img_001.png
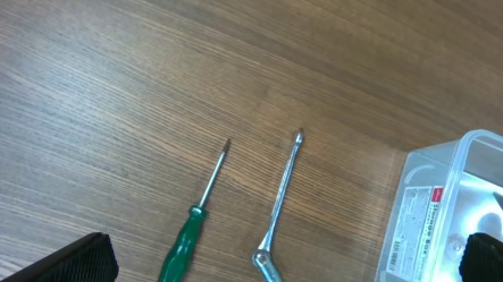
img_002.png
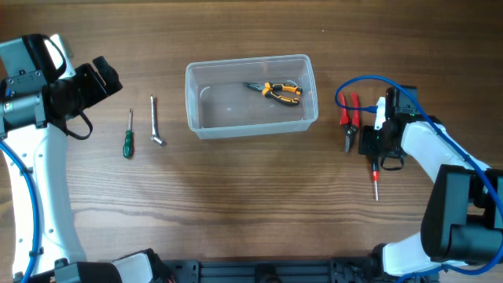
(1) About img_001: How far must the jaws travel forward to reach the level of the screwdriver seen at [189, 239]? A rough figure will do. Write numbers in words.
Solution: one hundred sixty-five millimetres
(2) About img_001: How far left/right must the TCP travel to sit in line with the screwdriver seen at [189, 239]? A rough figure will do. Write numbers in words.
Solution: eighty-six millimetres to the left
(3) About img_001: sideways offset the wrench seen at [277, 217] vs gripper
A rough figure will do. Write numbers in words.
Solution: twelve millimetres to the left
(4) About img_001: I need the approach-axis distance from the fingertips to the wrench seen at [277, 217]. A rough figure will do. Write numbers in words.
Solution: one hundred ninety-eight millimetres
